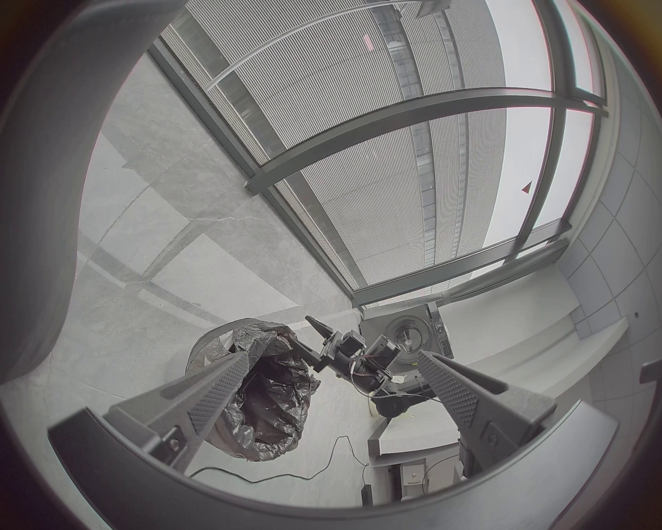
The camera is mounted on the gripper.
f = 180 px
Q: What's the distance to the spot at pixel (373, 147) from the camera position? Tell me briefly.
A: About 0.732m.
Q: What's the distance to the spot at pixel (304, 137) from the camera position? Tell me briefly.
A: About 0.679m.
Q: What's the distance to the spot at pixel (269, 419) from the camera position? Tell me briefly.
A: About 0.256m.
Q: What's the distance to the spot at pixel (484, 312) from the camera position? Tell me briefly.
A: About 1.541m.
